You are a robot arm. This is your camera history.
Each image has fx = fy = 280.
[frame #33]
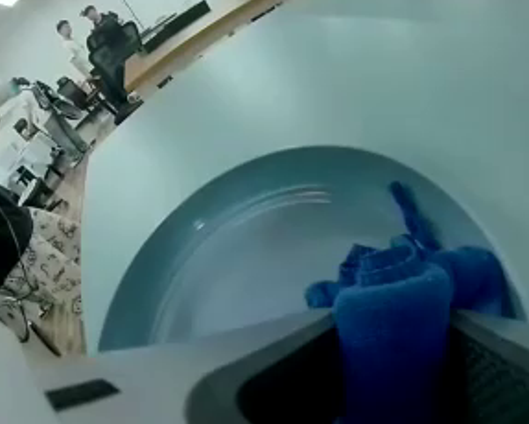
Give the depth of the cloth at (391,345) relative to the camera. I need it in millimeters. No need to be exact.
78 millimetres
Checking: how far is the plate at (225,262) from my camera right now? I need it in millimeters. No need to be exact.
206 millimetres
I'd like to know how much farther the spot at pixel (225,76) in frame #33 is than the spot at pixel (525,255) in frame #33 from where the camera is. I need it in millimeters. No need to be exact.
371 millimetres
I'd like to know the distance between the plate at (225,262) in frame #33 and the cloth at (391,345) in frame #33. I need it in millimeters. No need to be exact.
143 millimetres
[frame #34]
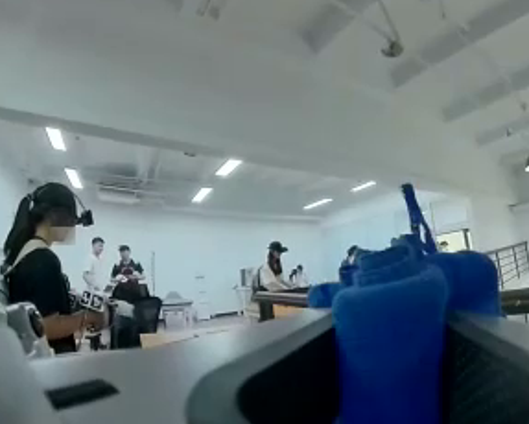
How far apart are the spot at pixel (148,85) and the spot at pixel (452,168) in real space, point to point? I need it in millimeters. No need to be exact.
4496 millimetres
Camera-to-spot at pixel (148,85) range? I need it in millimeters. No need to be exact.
2173 millimetres
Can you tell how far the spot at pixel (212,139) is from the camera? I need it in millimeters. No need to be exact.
2336 millimetres
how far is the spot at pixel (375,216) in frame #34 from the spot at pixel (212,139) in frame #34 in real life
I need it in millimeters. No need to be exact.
4894 millimetres
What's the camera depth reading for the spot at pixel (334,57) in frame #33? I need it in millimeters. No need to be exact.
315 millimetres
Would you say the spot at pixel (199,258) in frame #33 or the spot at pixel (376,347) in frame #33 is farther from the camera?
The spot at pixel (199,258) in frame #33
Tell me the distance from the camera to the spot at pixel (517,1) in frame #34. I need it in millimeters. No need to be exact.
1573 millimetres
